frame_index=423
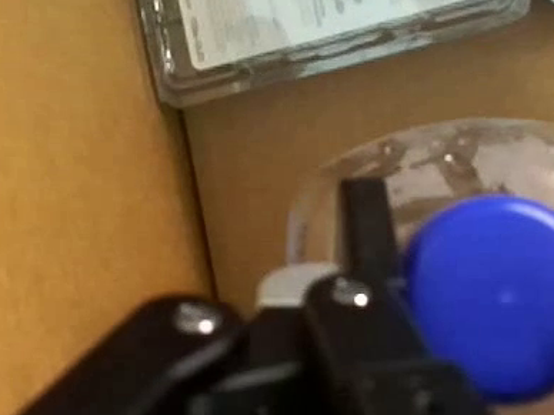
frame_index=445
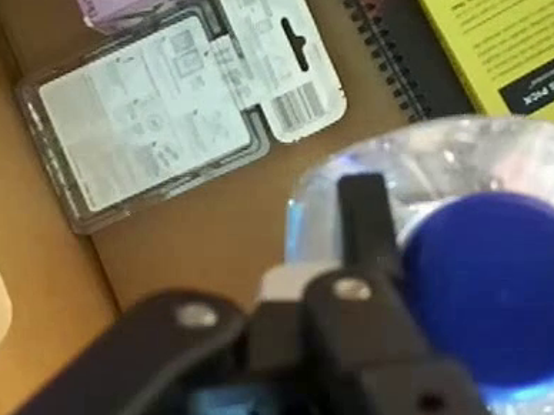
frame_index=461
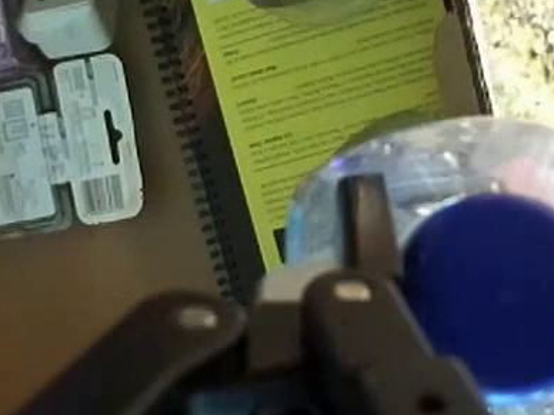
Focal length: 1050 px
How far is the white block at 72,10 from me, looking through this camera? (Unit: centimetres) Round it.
59
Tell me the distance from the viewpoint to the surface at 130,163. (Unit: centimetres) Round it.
63
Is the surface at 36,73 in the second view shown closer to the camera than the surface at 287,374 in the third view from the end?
no
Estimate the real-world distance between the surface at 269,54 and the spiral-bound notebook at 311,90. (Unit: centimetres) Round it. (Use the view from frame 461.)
3
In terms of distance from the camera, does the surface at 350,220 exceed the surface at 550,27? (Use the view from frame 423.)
no
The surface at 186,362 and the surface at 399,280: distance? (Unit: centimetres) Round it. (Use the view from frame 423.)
4
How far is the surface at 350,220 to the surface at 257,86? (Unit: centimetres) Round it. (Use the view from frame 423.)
19
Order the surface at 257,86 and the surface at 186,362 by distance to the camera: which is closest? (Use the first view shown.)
surface at 186,362
